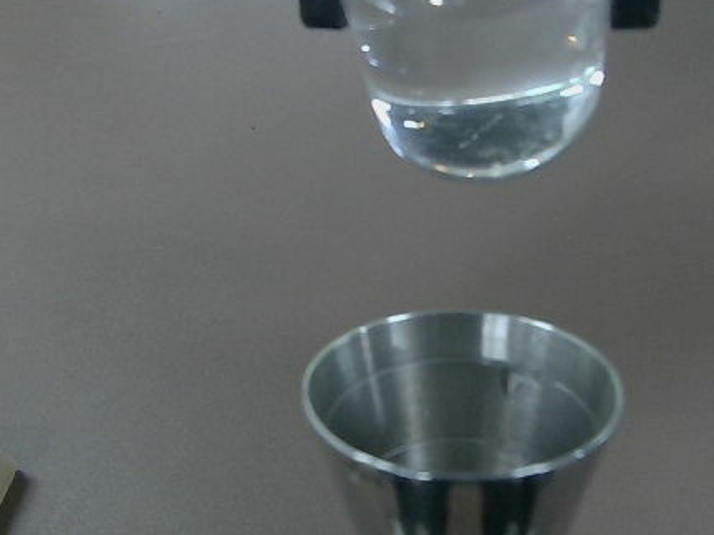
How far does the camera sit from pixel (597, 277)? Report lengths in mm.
around 358 mm
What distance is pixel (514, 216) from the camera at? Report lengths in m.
around 0.390 m
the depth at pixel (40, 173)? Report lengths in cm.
around 45.7 cm
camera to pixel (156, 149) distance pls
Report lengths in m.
around 0.459 m
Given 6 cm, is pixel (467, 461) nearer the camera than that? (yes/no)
no
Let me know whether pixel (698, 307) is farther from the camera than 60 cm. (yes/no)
no
